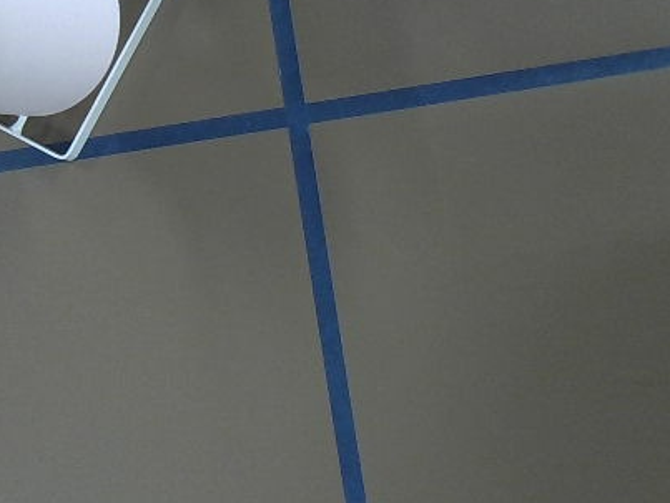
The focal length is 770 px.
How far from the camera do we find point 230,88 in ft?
1.20

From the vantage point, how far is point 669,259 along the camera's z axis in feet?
1.26

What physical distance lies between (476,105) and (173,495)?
0.24 metres

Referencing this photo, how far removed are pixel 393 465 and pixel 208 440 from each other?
0.295 ft

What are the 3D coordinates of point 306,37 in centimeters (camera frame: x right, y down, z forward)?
(-1.3, -10.3, 36.7)

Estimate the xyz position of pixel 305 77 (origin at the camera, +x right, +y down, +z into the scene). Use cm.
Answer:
(-1.4, -8.4, 36.8)

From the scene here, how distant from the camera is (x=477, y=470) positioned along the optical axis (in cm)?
38.5

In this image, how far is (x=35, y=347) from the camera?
0.37 metres

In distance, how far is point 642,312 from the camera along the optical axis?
1.264ft

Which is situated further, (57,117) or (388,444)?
(388,444)

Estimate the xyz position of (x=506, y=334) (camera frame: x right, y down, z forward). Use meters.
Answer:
(0.081, 0.039, 0.382)

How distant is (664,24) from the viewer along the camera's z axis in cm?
37.8

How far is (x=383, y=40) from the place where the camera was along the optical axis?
37.0cm

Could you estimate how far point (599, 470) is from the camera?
1.274 ft

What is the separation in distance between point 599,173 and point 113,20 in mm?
236

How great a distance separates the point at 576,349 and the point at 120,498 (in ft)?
0.76

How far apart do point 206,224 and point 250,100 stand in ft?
0.21

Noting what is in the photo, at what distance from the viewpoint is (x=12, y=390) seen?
0.37 metres

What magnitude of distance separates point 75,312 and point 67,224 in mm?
43
